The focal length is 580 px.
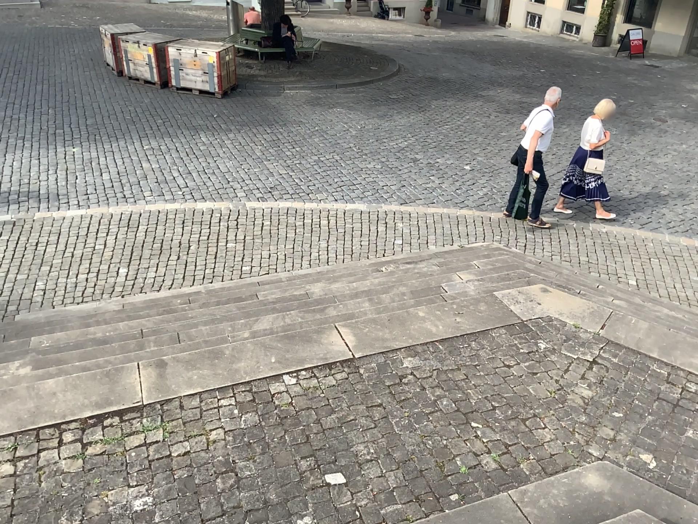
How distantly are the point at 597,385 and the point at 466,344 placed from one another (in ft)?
2.50

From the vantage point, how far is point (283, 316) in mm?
4297

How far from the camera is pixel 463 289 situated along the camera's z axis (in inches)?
175

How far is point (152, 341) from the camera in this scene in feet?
13.1

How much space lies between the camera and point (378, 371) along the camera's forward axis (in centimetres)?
332

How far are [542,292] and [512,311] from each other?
0.38 meters

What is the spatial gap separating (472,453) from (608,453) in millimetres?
665

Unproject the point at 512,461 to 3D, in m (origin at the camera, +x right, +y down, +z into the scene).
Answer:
(0.81, 0.95, 2.77)

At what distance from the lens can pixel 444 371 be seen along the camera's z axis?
3.33 meters

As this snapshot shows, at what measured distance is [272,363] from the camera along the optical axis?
11.0 feet

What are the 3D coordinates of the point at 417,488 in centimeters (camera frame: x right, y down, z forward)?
(33, 102, 260)

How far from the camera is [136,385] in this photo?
3.13 m

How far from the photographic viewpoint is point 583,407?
3105mm

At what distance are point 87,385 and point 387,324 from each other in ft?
5.93

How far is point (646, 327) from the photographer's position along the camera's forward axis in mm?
3744

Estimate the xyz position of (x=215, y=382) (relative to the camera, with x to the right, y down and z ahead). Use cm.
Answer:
(-69, 65, 314)
